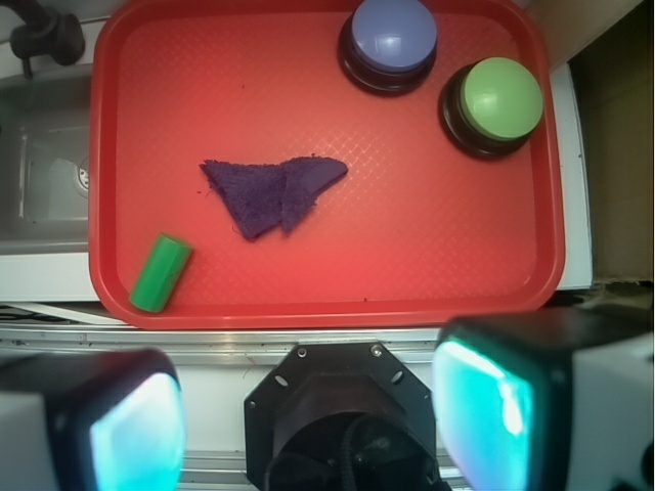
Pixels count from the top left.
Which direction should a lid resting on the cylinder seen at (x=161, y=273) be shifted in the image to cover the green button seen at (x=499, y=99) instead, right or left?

right

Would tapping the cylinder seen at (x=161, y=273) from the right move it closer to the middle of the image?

no

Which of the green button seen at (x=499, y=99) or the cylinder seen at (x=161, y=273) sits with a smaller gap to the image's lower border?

the cylinder

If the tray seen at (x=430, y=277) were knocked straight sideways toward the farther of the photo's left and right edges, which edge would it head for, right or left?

left

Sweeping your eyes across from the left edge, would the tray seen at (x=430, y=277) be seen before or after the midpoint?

after

